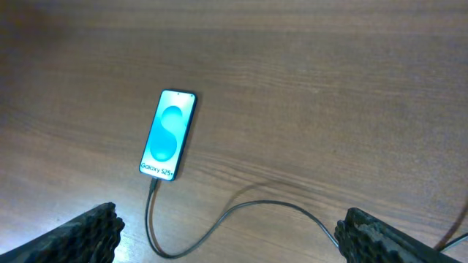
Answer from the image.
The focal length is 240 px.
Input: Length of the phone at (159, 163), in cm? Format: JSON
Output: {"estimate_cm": 15.8}
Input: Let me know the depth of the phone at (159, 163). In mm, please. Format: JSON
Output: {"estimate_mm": 416}
